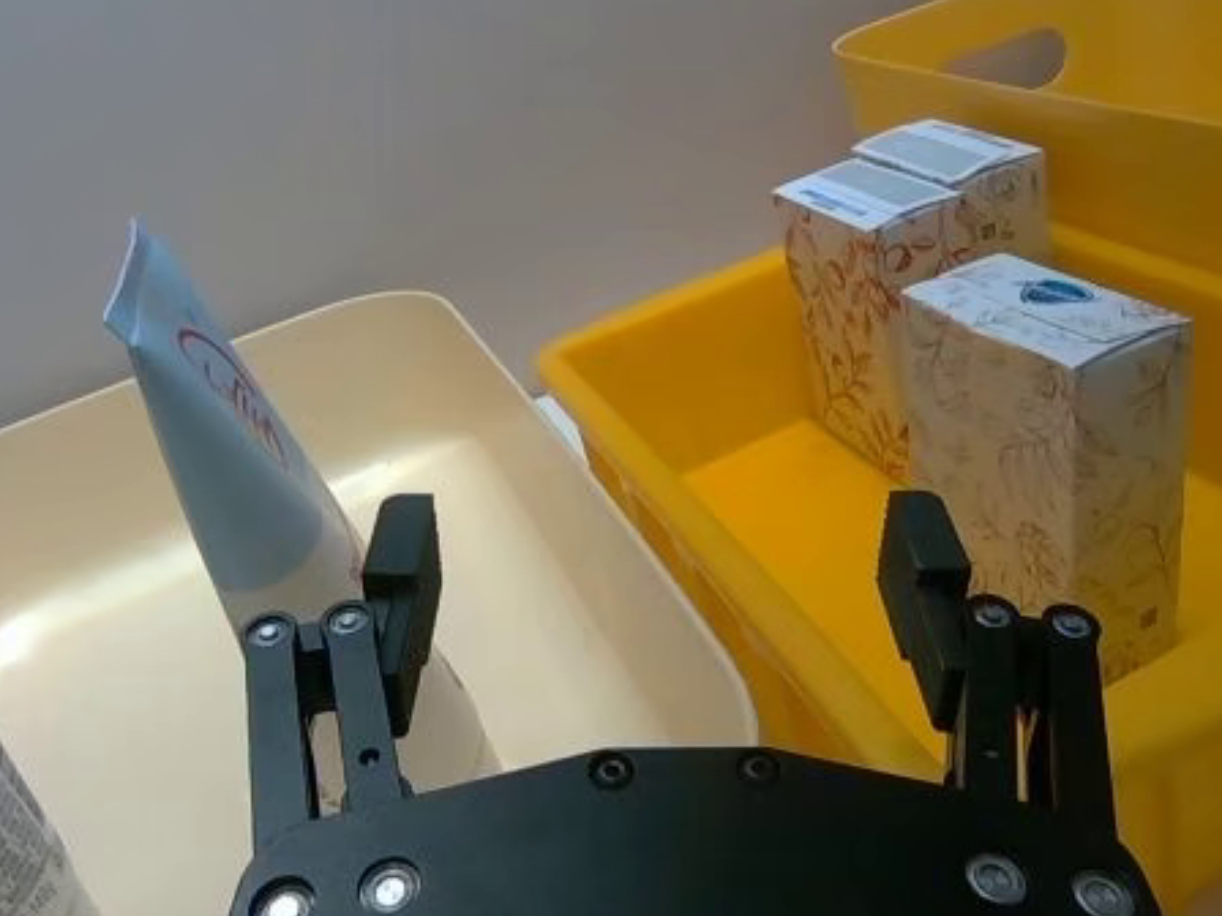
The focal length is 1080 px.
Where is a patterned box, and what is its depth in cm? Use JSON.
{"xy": [1048, 383], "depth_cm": 23.4}
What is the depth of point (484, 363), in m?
0.391
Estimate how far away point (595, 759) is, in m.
0.124
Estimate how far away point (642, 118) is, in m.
0.494
